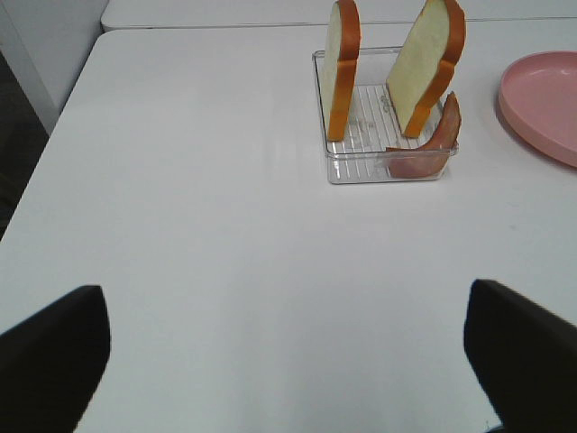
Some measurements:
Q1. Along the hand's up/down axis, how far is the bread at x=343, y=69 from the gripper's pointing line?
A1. 0.033 metres up

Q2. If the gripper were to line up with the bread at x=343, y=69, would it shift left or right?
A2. right

